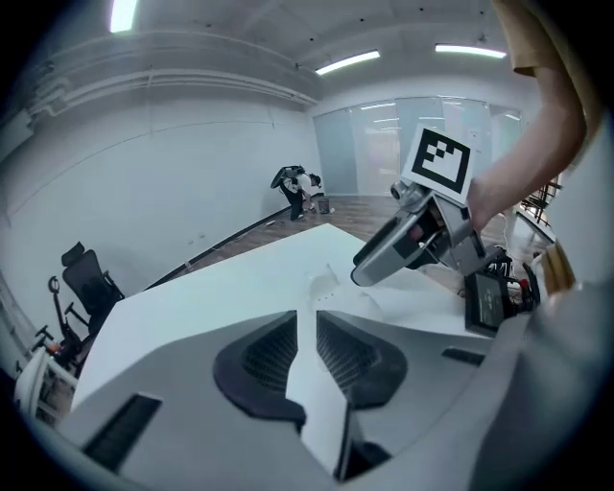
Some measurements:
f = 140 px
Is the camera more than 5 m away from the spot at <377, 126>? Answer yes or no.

No

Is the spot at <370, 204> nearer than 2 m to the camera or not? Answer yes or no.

No

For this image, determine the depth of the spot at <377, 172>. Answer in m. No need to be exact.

3.3

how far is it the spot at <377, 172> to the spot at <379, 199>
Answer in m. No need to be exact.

0.7

